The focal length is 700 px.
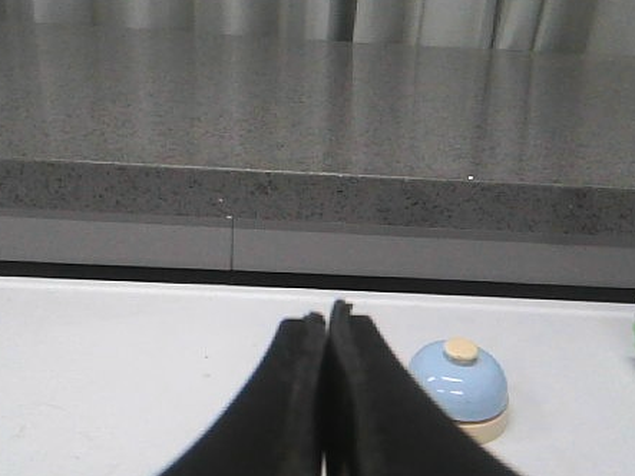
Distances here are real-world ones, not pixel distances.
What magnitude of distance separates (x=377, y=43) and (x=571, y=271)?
62.8 cm

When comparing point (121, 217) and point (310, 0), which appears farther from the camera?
point (310, 0)

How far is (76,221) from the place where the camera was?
0.53 m

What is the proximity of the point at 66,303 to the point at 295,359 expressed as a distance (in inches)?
17.52

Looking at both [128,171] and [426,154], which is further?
[426,154]

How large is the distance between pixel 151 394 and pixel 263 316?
0.11 metres

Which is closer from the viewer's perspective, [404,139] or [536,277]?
[536,277]

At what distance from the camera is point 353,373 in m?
0.10

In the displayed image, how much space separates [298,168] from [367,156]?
0.208 ft

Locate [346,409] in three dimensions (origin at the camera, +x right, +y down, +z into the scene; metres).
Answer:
(0.004, 0.023, 0.096)

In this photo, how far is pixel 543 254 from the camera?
0.54 meters

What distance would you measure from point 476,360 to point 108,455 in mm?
206

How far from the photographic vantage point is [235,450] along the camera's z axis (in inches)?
3.10

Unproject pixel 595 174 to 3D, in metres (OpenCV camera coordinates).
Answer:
(0.212, -0.049, 0.534)

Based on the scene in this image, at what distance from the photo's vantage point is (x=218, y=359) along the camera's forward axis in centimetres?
45.8

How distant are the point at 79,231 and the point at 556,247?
36.3 cm

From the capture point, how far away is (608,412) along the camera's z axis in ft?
1.40

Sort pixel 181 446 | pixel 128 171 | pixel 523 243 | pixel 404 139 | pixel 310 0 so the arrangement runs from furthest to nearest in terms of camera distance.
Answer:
1. pixel 310 0
2. pixel 404 139
3. pixel 523 243
4. pixel 128 171
5. pixel 181 446

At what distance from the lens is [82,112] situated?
61.9cm

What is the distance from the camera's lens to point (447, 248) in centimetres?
54.2

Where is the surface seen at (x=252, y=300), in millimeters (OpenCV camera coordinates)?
(-48, 46, 528)

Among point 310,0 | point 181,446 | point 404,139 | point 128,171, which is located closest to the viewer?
point 181,446

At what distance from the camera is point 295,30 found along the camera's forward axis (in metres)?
1.08
